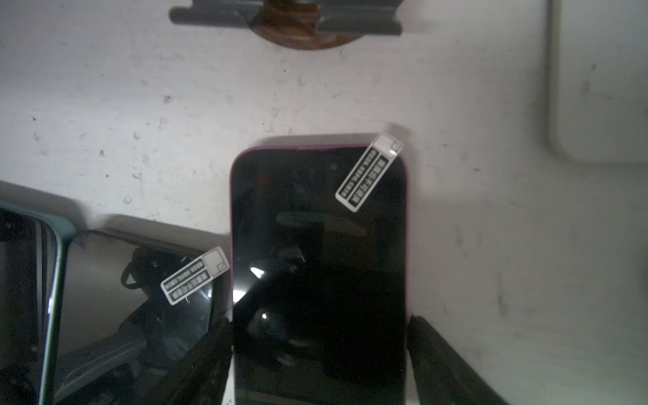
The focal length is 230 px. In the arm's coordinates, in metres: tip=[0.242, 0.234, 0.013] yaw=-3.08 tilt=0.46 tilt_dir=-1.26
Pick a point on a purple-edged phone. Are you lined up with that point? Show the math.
Purple-edged phone: pixel (319, 262)
Where the gripper would land: (320, 328)
Error right in the image: about 0.000 m
Error up in the image: about 0.027 m
Image right, in the arm's axes = (cos(yaw), sin(yaw)) = (cos(-3.08), sin(-3.08)) = (-0.998, -0.062)
Image up, in the arm's axes = (-sin(yaw), cos(yaw)) = (0.062, -0.998)
Move = error right * image right + error up * image up = 0.000 * (-0.998, -0.062) + 0.027 * (0.062, -0.998) = (0.002, -0.027) m
New position = tip + move = (0.242, 0.234) + (0.002, -0.027) = (0.244, 0.207) m
Length of the move = sqrt(0.002^2 + (-0.027)^2) = 0.027 m
Lined up (within 0.02 m)? 0.027 >= 0.02, so no
